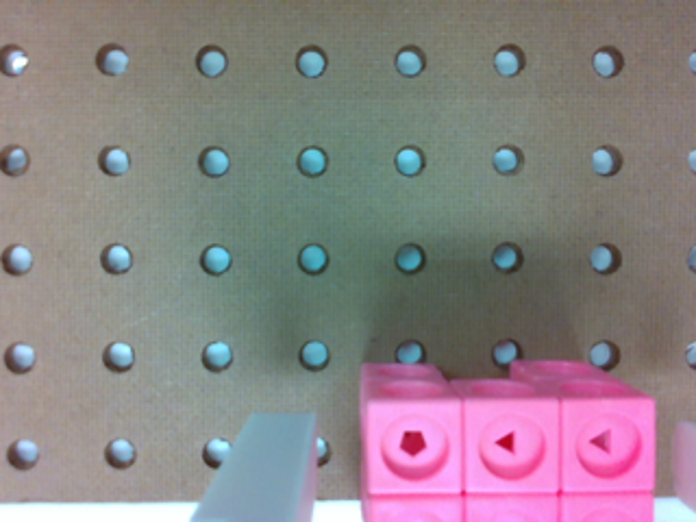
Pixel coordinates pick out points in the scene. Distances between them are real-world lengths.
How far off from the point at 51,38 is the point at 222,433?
11.0 cm

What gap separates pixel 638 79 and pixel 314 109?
0.084m

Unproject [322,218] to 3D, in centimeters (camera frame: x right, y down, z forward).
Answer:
(-0.7, -1.1, 17.3)

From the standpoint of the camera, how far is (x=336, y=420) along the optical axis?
17.6 centimetres

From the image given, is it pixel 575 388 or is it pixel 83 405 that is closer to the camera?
pixel 575 388

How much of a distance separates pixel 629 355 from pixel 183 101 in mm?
133

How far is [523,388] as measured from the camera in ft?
0.484

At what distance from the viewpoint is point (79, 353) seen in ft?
0.570

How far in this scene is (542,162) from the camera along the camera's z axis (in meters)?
0.174

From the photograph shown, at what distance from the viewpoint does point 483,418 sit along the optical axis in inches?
5.33

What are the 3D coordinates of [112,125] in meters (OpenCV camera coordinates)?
(-0.061, -0.034, 0.171)

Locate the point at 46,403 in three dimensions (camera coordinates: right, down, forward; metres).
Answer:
(-0.078, 0.037, 0.174)

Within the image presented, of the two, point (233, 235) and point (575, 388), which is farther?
point (233, 235)

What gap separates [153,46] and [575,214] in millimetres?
117

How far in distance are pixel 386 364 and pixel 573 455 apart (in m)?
0.053

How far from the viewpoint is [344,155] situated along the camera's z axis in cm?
17.3

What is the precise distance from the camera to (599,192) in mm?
174

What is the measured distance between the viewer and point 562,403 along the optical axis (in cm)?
13.6

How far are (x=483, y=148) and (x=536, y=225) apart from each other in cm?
2.4

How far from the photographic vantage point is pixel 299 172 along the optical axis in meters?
0.173
